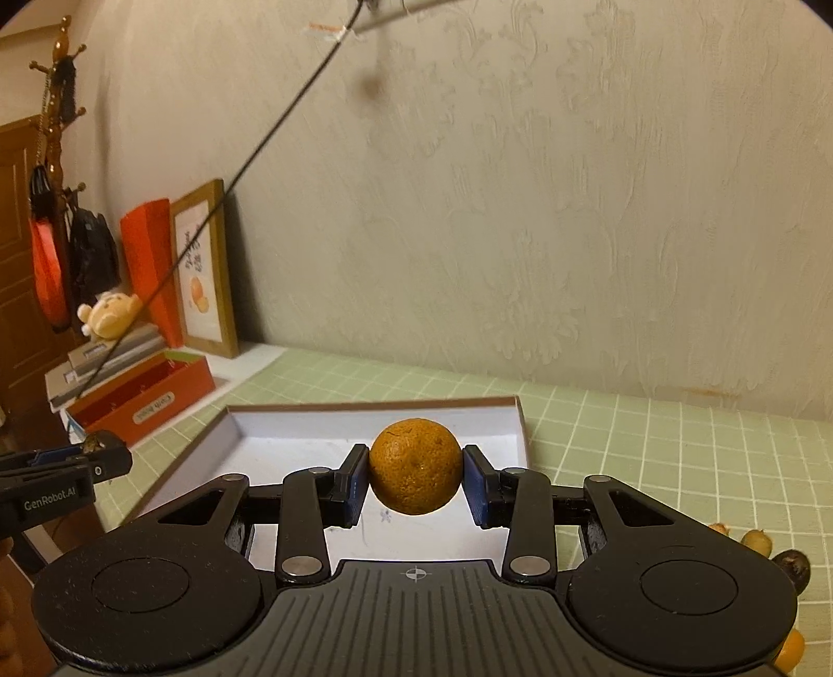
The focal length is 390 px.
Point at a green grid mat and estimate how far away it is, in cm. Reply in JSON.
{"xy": [651, 443], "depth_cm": 32.2}
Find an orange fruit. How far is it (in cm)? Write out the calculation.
Location: (415, 466)
Edges: (416, 418), (416, 515)
Apparent size = 515 - 418 = 97 px
Physical size ~ 3.2 cm
Depth = focal length * physical size / apparent size = 390 * 3.2 / 97 = 12.9 cm
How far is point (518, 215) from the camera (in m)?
0.412
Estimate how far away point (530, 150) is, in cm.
37.1
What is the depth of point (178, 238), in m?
0.740
